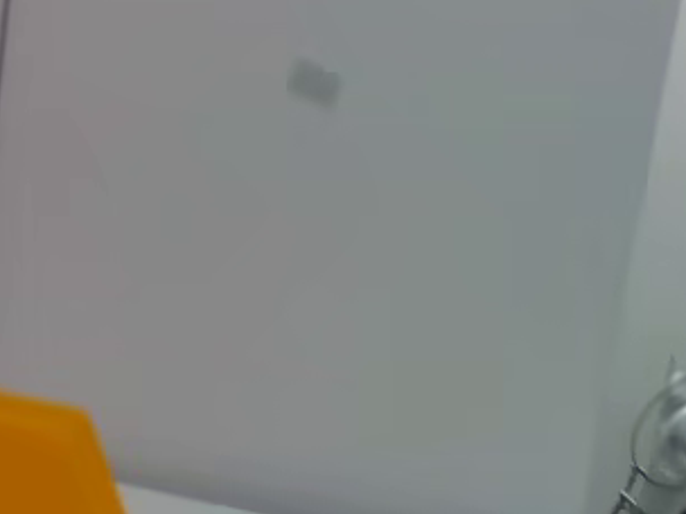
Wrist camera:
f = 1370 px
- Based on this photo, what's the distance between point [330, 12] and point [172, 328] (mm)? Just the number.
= 209
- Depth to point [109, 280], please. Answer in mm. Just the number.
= 831
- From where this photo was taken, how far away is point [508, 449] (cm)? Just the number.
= 80.7
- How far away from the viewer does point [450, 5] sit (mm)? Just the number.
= 797
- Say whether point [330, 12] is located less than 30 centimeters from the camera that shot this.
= No
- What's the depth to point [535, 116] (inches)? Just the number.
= 31.3
